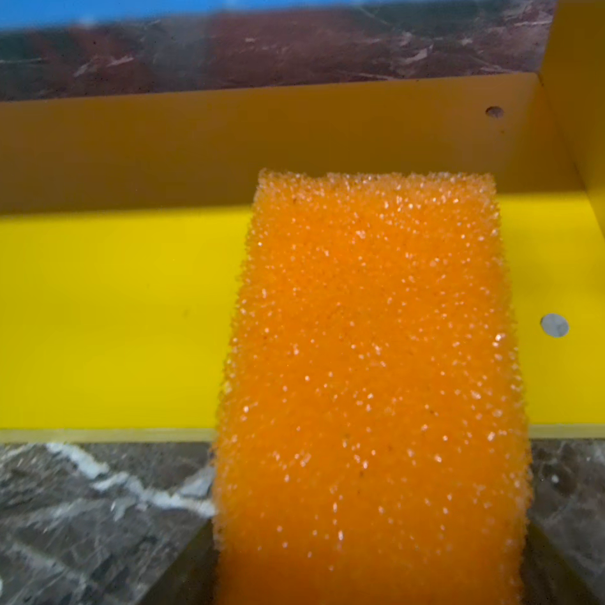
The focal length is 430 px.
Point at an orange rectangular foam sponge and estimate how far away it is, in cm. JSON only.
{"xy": [372, 490], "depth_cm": 8.4}
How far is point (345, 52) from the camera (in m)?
0.309
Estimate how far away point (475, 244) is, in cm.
11.5
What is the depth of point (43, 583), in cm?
13.5
